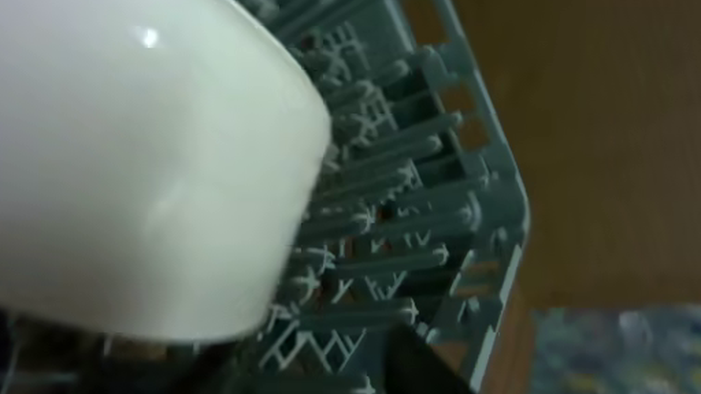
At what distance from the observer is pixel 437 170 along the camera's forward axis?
0.41 m

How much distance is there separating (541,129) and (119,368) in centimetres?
49.6

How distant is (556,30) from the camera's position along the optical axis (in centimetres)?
47.4

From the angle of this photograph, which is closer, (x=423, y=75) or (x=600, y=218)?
(x=423, y=75)

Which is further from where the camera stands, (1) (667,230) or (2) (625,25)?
(1) (667,230)

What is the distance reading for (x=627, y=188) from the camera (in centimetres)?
51.5

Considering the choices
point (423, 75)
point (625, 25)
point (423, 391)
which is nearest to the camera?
point (423, 391)

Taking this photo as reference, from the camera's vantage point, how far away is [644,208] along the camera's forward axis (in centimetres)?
51.7

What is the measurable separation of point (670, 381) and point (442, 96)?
0.51 m

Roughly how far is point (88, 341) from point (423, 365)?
0.15 metres

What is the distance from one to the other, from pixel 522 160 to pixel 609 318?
0.794 ft

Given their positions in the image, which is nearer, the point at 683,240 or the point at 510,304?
the point at 683,240

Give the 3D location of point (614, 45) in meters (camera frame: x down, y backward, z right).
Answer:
(-0.152, -0.458, 0.264)

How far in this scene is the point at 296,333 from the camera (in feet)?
0.86

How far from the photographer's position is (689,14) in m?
0.42

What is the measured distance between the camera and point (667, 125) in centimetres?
47.0

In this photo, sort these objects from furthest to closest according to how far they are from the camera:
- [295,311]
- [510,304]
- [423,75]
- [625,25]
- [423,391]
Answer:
[510,304] > [625,25] > [423,75] > [295,311] > [423,391]

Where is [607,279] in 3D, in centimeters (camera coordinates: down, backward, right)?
(10.2, -57.4, 31.7)

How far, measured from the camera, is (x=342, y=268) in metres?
0.30

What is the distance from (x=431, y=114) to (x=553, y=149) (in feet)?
0.72

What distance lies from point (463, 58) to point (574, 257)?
0.34 m

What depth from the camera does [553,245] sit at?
585 mm

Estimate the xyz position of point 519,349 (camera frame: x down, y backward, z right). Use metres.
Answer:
(0.192, -0.579, 0.211)
